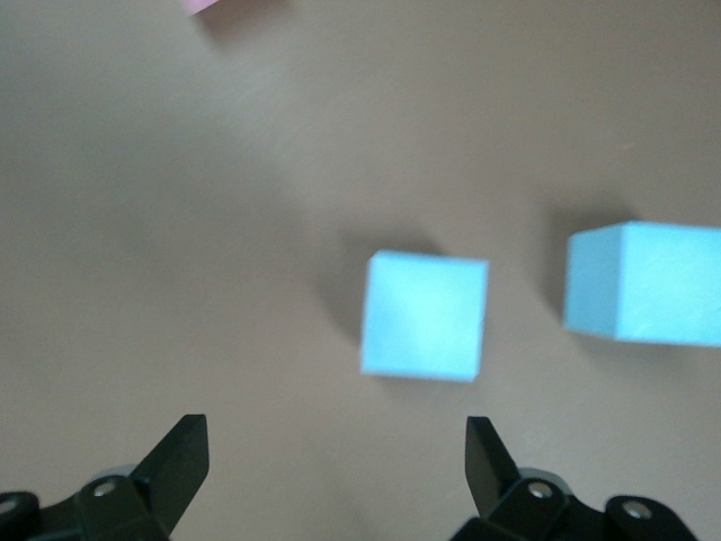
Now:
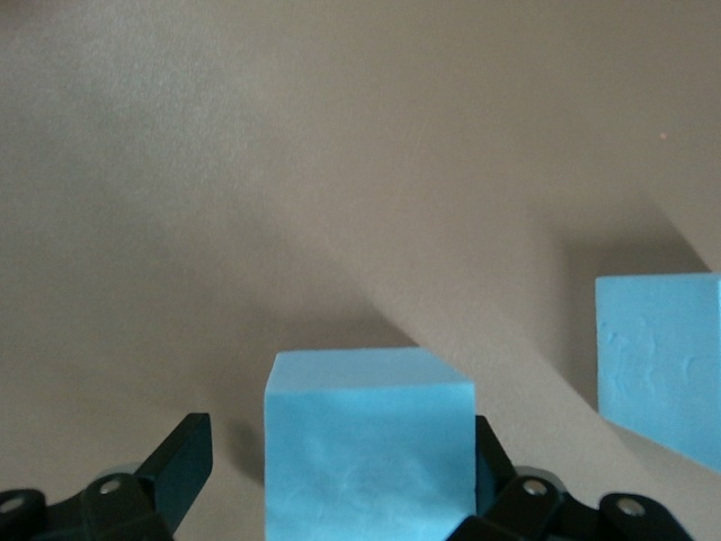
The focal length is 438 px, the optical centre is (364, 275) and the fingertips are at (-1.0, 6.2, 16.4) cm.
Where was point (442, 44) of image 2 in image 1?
[480, 77]
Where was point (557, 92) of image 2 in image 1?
[556, 113]
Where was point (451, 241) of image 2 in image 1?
[475, 200]
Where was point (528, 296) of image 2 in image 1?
[522, 242]
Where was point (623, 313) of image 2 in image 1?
[581, 256]
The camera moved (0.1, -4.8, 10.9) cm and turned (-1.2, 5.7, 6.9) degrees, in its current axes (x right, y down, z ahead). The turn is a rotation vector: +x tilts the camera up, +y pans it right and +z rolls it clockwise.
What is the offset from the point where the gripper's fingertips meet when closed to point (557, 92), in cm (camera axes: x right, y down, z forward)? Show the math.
Same point in image 1: (556, 113)
Lens distortion: small
Corrected for the turn = (556, 113) rotated by (1.2, -5.7, -6.9) degrees = (487, 90)
Disparity in x = 487 - 557 = -70 px
Pixels from centre = 487 - 364 = 123 px
Depth = (focal length * move right - pixels from centre * move ahead) / disparity = (438 * 0.1 - 123 * 10.9) / (-70) = (43.8 - 1340.7) / (-70) = -1296.9 / (-70) = 18.5 cm
Right of the camera = (x - centre x) * depth / focal length = (557 - 364) * 18.5 / 438 = 8.2 cm
Down from the camera = (y - centre y) * depth / focal length = (92 - 275) * 18.5 / 438 = -7.7 cm
From the fingertips = (right, down, depth) - fingertips = (8.2, -7.7, 18.5) - (-1.0, 6.2, 16.4) = (9.2, -13.9, 2.1) cm
Between the fingers? no
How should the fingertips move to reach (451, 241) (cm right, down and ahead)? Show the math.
Same point in image 1: (475, 200)
Lens distortion: small
Corrected for the turn = (475, 200) rotated by (1.2, -5.7, -6.9) degrees = (420, 182)
Disparity in y = 182 - 241 = -59 px
Pixels from centre = 182 - 275 = -93 px
Depth = (focal length * move down - pixels from centre * move ahead) / disparity = (438 * (-4.8) - (-93) * 10.9) / (-59) = (-2102.4 - (-1013.7)) / (-59) = -1088.7 / (-59) = 18.5 cm
Right of the camera = (x - centre x) * depth / focal length = (451 - 364) * 18.5 / 438 = 3.7 cm
Down from the camera = (y - centre y) * depth / focal length = (241 - 275) * 18.5 / 438 = -1.4 cm
From the fingertips = (right, down, depth) - fingertips = (3.7, -1.4, 18.5) - (-1.0, 6.2, 16.4) = (4.7, -7.6, 2.1) cm
Between the fingers? no
